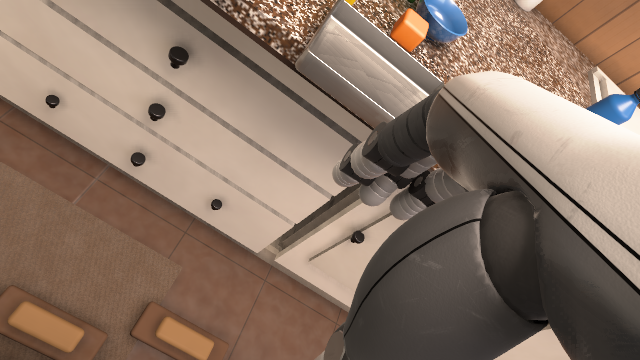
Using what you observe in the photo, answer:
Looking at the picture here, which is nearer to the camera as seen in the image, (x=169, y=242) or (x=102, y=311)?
(x=102, y=311)

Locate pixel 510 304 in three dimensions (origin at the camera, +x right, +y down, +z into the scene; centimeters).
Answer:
(4.4, 2.9, 9.6)

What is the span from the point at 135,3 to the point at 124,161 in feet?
1.79

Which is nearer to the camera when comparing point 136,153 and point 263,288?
point 136,153

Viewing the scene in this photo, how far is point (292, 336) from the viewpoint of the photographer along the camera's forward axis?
1341 millimetres

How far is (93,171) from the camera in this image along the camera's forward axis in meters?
1.24

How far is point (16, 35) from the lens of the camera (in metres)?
0.93

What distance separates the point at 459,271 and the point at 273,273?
134.9 centimetres

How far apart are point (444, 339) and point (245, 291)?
1289 mm

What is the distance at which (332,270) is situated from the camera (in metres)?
1.22

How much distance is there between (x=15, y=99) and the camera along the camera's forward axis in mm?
1126

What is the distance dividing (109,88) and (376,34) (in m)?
0.67

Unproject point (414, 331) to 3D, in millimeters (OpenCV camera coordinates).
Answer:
(24, 39, 106)

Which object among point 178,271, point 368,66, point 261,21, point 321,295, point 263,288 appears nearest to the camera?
point 261,21

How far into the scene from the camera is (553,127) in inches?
4.00

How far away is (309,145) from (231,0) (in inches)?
15.50

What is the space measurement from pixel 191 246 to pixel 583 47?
126.0 cm

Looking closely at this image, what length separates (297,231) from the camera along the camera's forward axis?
1275 millimetres

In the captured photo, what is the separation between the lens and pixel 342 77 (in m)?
0.50

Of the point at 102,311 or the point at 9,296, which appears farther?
the point at 102,311

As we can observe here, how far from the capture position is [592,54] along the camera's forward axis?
1134 millimetres

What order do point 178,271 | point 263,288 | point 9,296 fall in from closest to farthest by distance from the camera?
point 9,296 < point 178,271 < point 263,288

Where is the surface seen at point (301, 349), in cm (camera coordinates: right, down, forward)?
(-5.9, 54.4, 133.8)
